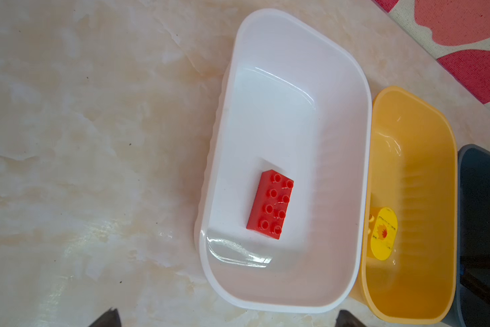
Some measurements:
If one arm comes in from the left edge of the photo and another from the right, which arm is farther from the yellow tub at 404,286, right or left?
Answer:
Left.
From the camera's perspective, should a hand pushing the red lego at 270,200 sideways toward the gripper start on its left or right side?
Answer:
Right.
